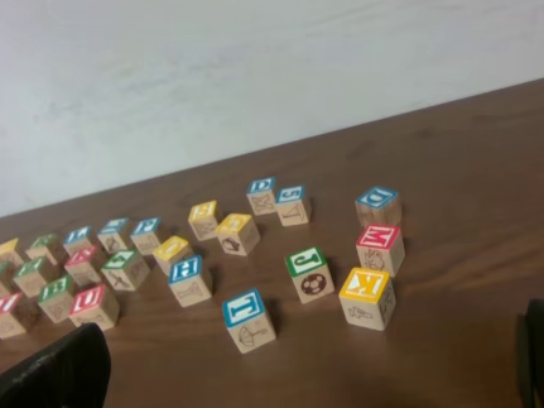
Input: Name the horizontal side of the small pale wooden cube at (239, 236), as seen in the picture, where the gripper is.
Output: right
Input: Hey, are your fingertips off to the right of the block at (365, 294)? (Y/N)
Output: N
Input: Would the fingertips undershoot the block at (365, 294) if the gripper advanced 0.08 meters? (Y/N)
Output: Y
